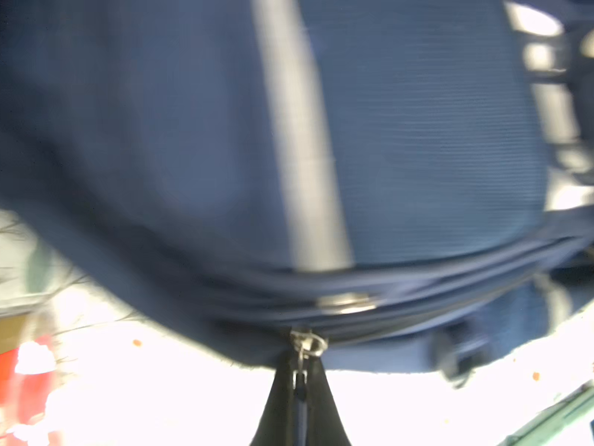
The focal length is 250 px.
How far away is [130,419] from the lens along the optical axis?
158 mm

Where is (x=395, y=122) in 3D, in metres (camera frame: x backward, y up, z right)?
(-0.085, 0.032, 0.034)

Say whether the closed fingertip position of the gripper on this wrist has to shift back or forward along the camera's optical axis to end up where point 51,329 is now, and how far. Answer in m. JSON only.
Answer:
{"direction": "forward", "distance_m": 0.055}

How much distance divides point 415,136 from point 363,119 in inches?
0.76

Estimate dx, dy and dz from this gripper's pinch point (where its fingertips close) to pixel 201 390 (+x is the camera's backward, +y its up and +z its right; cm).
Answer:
(-7.5, -5.5, -6.4)

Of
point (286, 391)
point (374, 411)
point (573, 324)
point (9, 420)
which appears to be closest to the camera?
point (286, 391)

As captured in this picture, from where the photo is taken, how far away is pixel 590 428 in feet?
0.789

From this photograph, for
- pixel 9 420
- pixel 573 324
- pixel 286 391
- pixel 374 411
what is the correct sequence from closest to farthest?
pixel 286 391 < pixel 9 420 < pixel 374 411 < pixel 573 324

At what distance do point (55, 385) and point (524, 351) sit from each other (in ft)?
1.217

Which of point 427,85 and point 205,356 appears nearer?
point 427,85

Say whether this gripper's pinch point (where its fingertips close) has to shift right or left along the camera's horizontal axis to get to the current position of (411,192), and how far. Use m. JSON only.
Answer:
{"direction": "right", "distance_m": 0.039}

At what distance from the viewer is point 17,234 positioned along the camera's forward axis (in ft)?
0.478

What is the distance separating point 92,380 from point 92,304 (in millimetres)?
43

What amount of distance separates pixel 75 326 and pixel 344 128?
187 millimetres

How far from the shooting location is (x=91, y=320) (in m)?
0.154

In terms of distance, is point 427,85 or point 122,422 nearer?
point 427,85

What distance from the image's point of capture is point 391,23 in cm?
8.9

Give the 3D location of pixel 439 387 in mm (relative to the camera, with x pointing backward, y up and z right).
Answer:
(-213, -132, 122)

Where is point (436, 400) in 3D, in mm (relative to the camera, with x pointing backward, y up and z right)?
(-212, -141, 119)

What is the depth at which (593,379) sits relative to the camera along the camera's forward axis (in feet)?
0.843

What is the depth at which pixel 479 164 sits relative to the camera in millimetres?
88

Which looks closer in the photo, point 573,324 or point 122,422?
point 122,422

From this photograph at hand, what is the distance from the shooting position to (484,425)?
8.81 inches

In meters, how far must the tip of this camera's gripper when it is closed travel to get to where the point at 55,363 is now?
0.157

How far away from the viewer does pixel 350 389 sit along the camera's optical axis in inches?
7.64

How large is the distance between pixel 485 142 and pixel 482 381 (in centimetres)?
23.1

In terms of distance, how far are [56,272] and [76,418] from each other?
8.4cm
